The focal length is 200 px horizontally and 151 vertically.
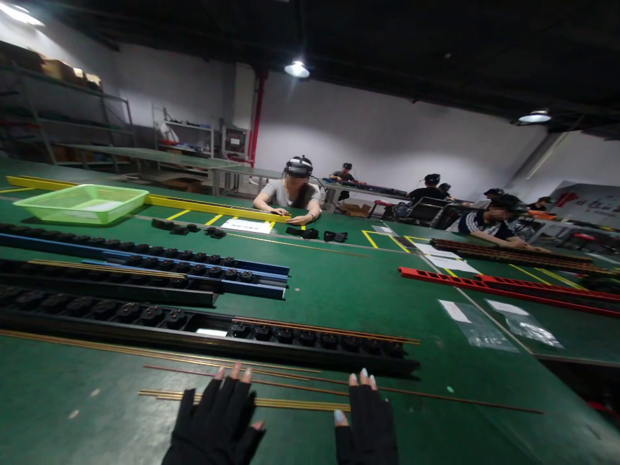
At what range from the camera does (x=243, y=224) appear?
40.02 inches

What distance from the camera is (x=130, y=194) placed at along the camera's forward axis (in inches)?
39.86

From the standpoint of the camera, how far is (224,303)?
50.4 cm

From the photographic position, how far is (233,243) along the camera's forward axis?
2.737 ft

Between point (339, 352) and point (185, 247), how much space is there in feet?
2.13

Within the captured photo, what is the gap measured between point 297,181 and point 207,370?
1.36m

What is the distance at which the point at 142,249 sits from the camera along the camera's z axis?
587mm

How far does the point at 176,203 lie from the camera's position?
104.0 centimetres

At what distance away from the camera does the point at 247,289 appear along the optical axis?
0.53 m

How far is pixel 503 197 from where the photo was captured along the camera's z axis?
1.89m

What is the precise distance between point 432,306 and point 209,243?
832 mm

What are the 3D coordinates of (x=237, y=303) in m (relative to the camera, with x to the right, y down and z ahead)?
(-0.184, 0.241, 0.510)

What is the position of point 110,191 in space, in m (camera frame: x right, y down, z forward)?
(-1.021, -0.281, 1.012)

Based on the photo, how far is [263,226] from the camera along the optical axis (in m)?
1.05

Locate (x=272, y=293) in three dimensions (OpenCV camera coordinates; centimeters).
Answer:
(-10.3, 21.6, 54.1)
